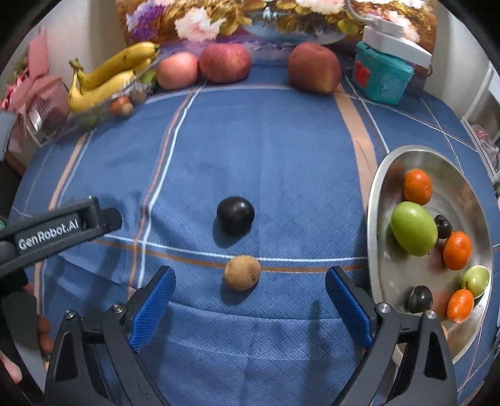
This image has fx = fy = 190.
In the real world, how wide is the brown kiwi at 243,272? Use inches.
0.9 in
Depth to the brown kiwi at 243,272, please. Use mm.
121 mm
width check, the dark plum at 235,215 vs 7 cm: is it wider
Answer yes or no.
no
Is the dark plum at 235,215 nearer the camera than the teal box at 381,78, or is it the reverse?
the dark plum
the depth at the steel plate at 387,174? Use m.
0.129 m
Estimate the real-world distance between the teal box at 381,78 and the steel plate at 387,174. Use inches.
6.8 in
